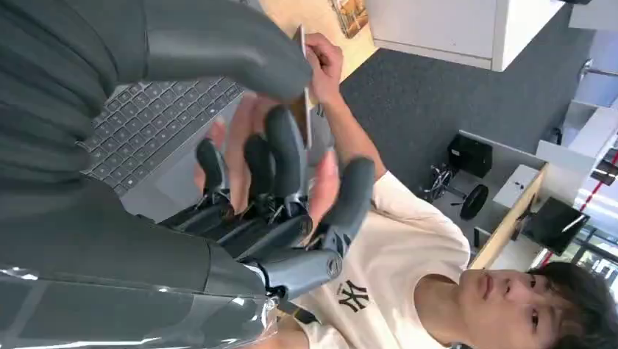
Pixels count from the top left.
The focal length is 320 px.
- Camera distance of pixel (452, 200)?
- 3.2 meters
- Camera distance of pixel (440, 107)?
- 2.6 meters
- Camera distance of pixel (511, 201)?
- 2.8 meters
